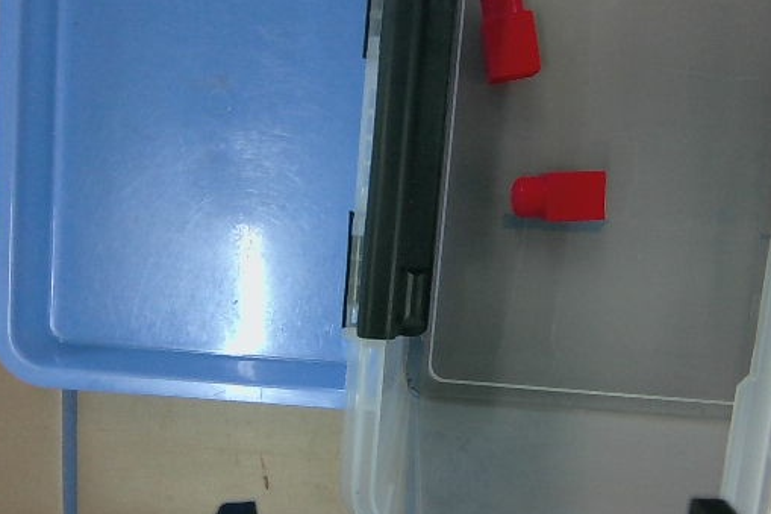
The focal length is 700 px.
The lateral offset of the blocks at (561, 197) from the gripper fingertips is 74 millimetres to the right.
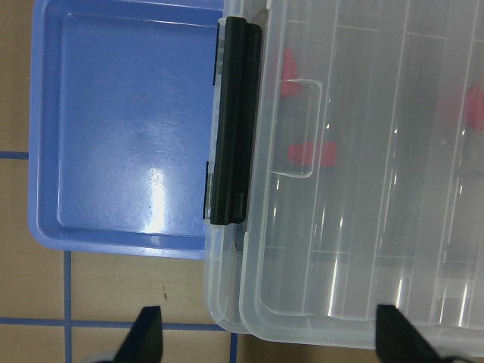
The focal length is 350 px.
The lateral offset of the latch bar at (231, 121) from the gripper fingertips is 24 millimetres to the left.
